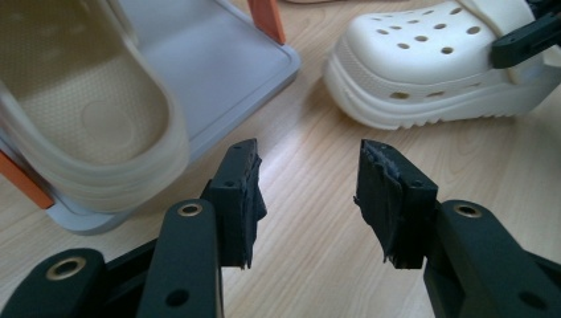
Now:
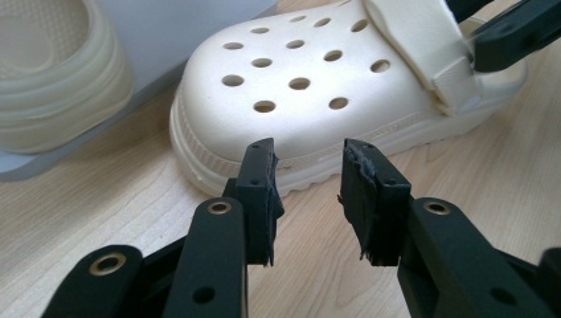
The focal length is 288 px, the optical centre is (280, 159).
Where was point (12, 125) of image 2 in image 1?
[111, 195]
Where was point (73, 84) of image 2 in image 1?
[158, 162]
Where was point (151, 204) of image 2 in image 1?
hidden
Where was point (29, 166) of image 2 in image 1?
[110, 222]
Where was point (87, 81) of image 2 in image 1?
[167, 157]
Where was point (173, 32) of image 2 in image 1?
[215, 98]
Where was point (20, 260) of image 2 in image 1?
hidden
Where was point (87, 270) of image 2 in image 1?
on the gripper
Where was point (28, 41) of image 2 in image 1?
[114, 122]
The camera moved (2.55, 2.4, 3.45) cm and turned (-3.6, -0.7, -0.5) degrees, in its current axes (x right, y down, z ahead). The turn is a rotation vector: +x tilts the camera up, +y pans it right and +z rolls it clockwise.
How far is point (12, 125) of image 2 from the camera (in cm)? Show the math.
Same point in image 1: (111, 195)
Lens distortion: small
With the camera's turn undone = (111, 195) rotated by (3.6, 0.7, 0.5) degrees = (116, 175)
Parallax in x = 116 - 12 = 104 px
Pixels from centre = 116 - 280 = -164 px
Depth = (focal length * move right - pixels from centre * move ahead) / parallax = (288 * 2.55 - (-164) * 3.45) / 104 = (734.4 - (-565.8)) / 104 = 1300.2 / 104 = 12.5 cm
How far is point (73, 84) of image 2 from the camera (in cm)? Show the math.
Same point in image 1: (158, 162)
Lens distortion: small
With the camera's turn undone = (158, 162) rotated by (3.6, 0.7, 0.5) degrees = (162, 143)
Parallax in x = 162 - 73 = 89 px
Pixels from centre = 162 - 280 = -118 px
Depth = (focal length * move right - pixels from centre * move ahead) / parallax = (288 * 2.55 - (-118) * 3.45) / 89 = (734.4 - (-407.1)) / 89 = 1141.5 / 89 = 12.8 cm
